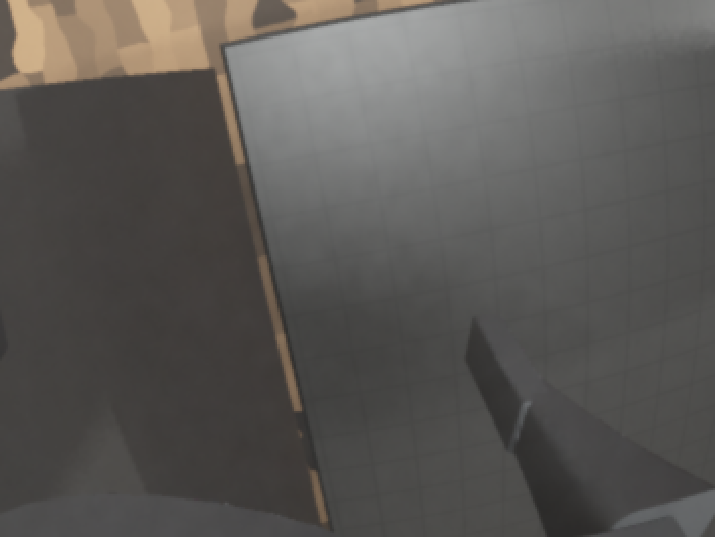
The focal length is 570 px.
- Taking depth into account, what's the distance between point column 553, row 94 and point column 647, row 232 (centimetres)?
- 7.0 centimetres
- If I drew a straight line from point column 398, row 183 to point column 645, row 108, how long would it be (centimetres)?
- 10.2 centimetres
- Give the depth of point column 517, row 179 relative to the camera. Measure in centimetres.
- 20.2 centimetres
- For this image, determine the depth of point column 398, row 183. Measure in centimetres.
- 20.0 centimetres
